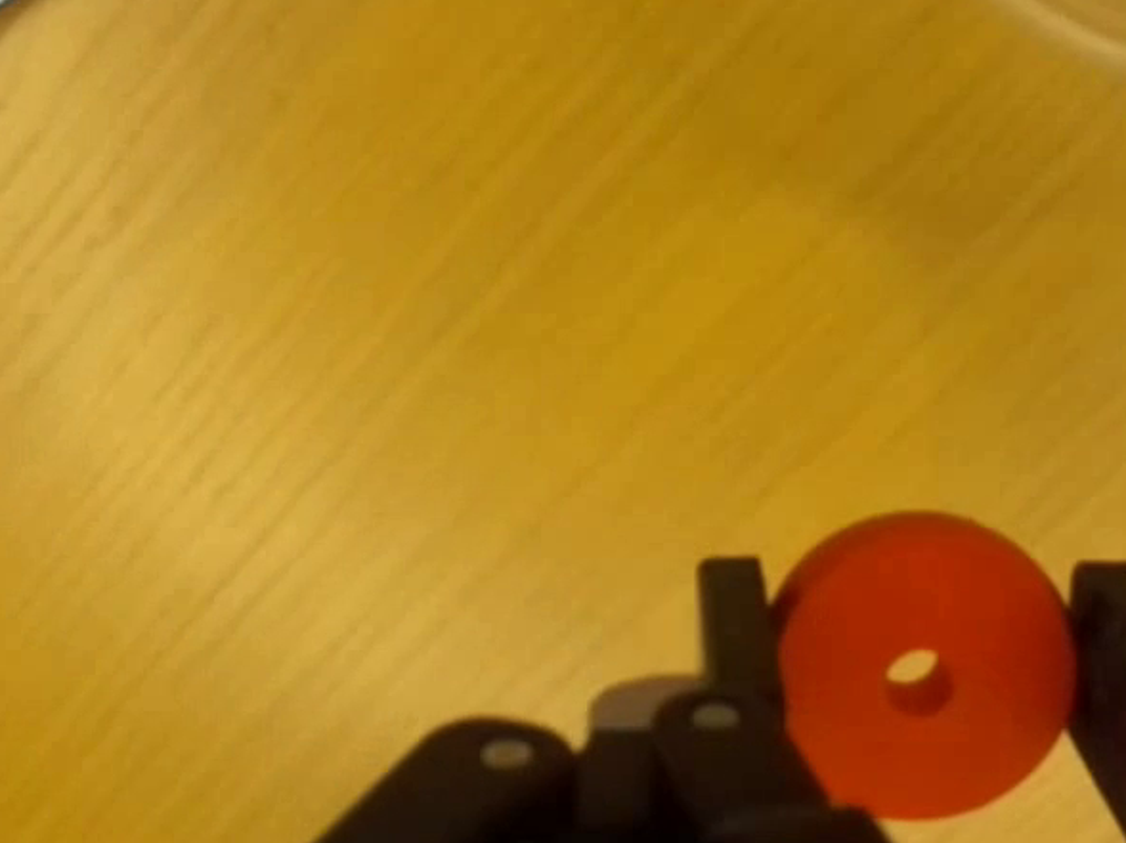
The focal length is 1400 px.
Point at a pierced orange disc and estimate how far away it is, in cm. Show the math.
Location: (914, 606)
Opposite edges: (907, 515), (947, 814)
Apparent size = sqrt((947 - 907)**2 + (814 - 515)**2) = 302 px
Physical size ~ 3.6 cm
Depth = focal length * physical size / apparent size = 1400 * 3.6 / 302 = 16.7 cm
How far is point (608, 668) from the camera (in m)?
0.264
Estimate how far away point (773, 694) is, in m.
0.133
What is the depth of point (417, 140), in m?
0.228
